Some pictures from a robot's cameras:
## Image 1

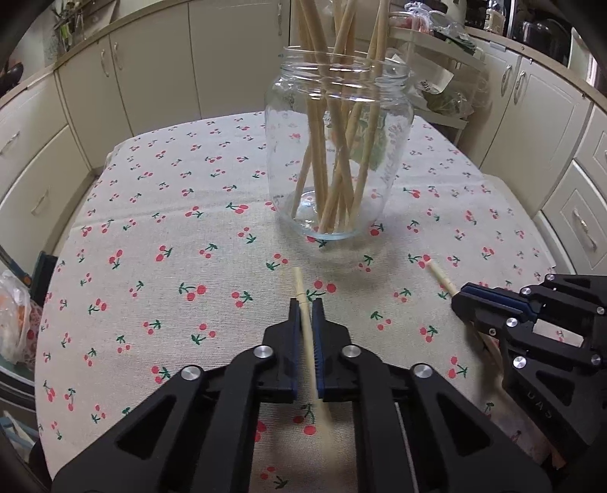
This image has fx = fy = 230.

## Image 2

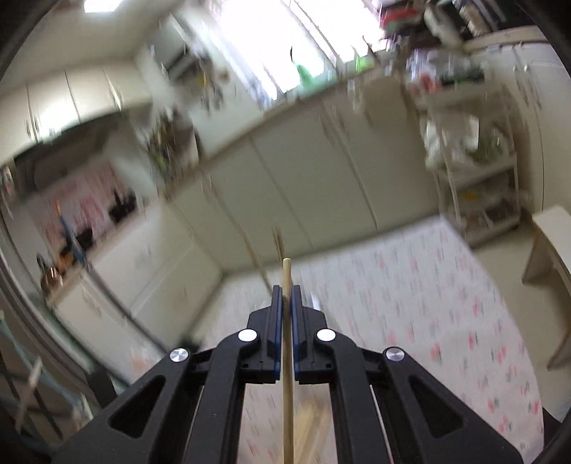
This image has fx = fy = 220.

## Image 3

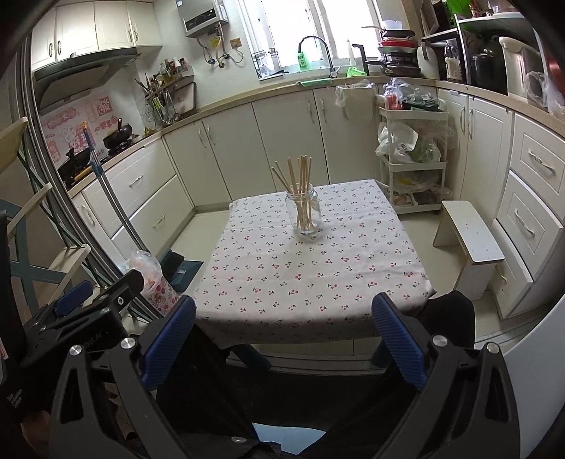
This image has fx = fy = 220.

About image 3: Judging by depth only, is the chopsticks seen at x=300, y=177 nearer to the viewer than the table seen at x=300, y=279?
No
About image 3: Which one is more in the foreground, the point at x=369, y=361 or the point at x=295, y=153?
The point at x=369, y=361 sits closer.
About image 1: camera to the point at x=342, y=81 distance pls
Approximately 8.1 centimeters.
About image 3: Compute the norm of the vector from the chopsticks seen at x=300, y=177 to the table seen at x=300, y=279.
Just about 25.4 centimeters.
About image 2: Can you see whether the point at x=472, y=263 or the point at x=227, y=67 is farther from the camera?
That's the point at x=227, y=67.
